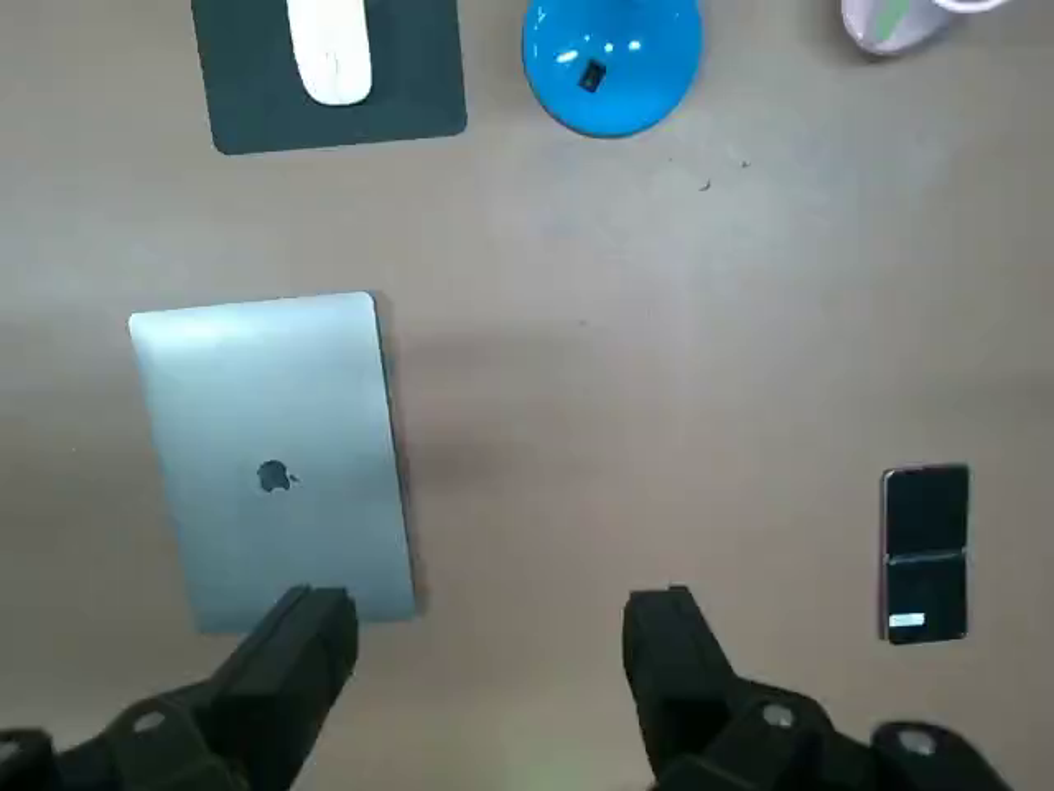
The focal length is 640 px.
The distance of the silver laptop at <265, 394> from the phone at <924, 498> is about 58.6 cm.
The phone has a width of 7.6 cm.
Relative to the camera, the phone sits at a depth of 56.1 cm.
